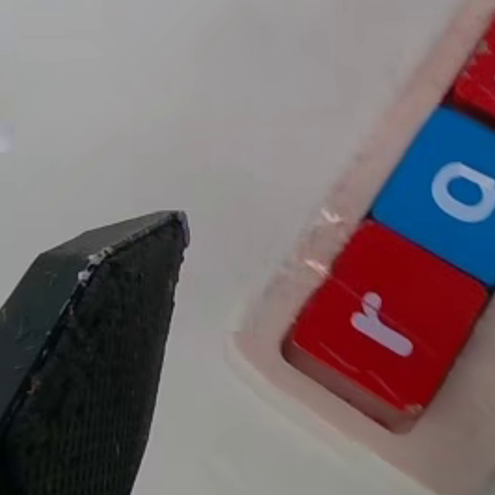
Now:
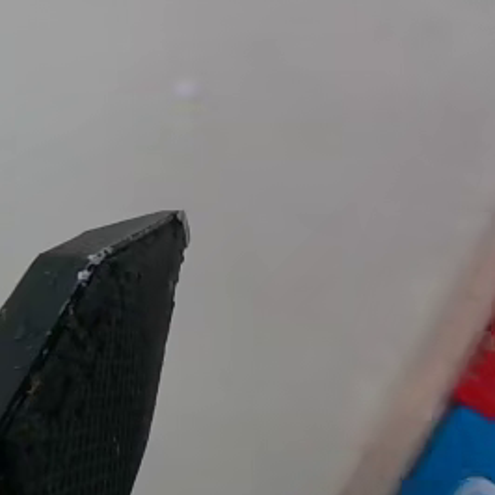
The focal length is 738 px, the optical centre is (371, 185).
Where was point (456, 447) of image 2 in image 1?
[439, 140]
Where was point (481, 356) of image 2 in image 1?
[463, 70]
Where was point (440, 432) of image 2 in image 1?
[425, 129]
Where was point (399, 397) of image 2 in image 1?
[393, 108]
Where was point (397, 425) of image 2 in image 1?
[390, 128]
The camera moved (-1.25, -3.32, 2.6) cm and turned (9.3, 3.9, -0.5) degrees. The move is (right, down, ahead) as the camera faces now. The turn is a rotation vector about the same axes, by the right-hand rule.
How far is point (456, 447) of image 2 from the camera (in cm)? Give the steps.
In image 1: (439, 140)
Lens distortion: small
With the camera's turn undone = (439, 140) rotated by (-9.3, -3.9, 0.5) degrees = (388, 260)
Disparity in y = 260 - 447 = -187 px
Pixels from centre = 260 - 185 = 75 px
Depth = (focal length * move down - pixels from centre * move ahead) / disparity = (738 * (-3.32) - 75 * 2.6) / (-187) = (-2450.16 - 195) / (-187) = -2645.16 / (-187) = 14.1 cm
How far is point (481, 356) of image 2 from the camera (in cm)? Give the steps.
In image 1: (463, 70)
Lens distortion: small
With the camera's turn undone = (463, 70) rotated by (-9.3, -3.9, 0.5) degrees = (412, 192)
Disparity in y = 192 - 356 = -164 px
Pixels from centre = 192 - 185 = 7 px
Depth = (focal length * move down - pixels from centre * move ahead) / disparity = (738 * (-3.32) - 7 * 2.6) / (-164) = (-2450.16 - 18.2) / (-164) = -2468.36 / (-164) = 15.1 cm
